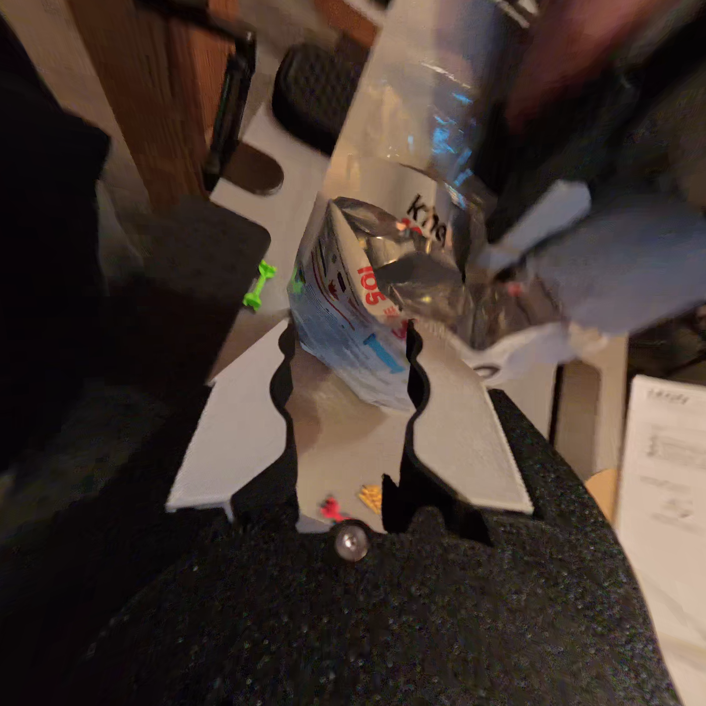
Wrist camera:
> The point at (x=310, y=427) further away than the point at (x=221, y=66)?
No
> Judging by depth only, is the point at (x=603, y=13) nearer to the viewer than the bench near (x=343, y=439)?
Yes
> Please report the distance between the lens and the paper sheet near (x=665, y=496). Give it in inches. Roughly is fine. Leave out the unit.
10
